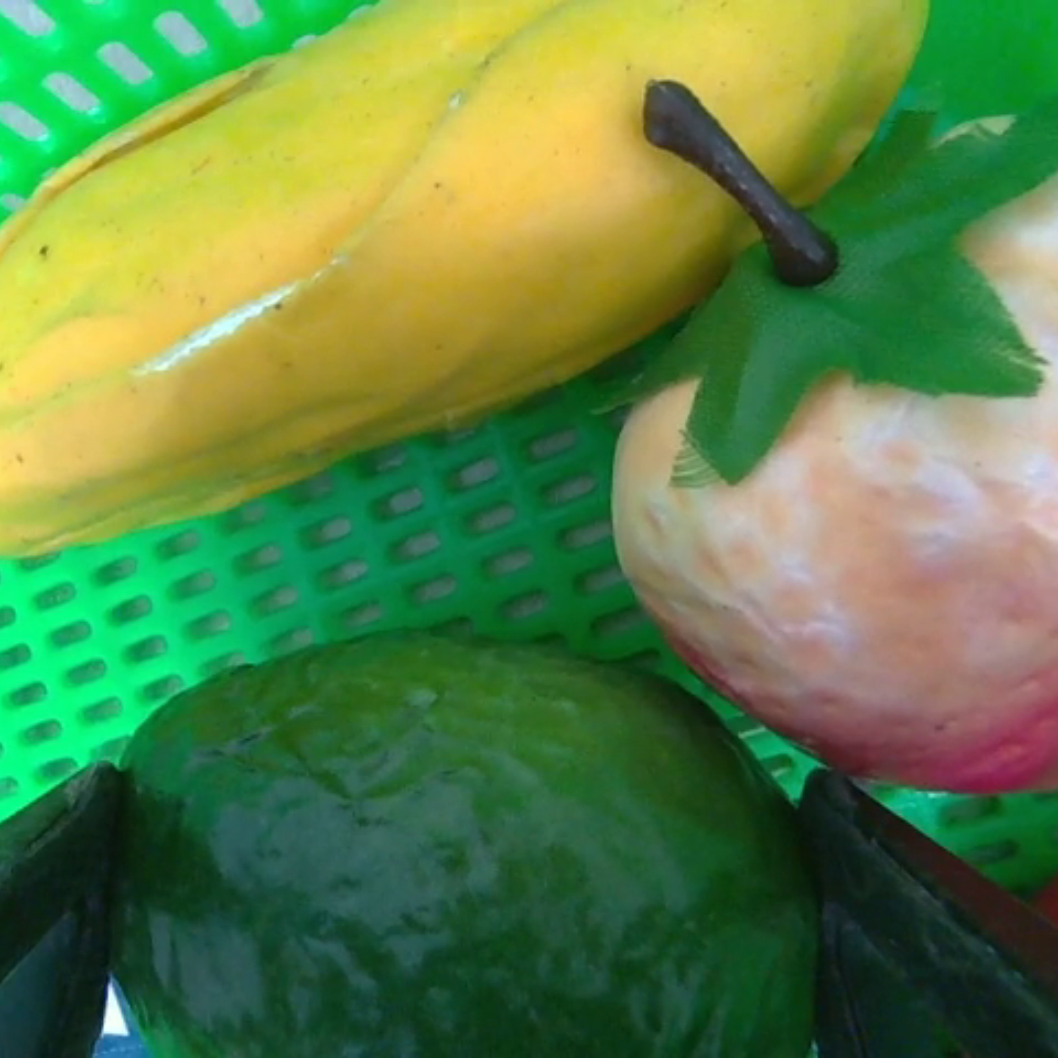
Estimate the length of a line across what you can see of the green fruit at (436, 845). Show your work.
Physical size ≈ 6.5 cm
Edges: (122, 845), (799, 845)
Size in the image = 799 - 122 = 677 px
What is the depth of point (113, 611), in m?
0.135
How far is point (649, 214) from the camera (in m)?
0.077
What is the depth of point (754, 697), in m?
0.077
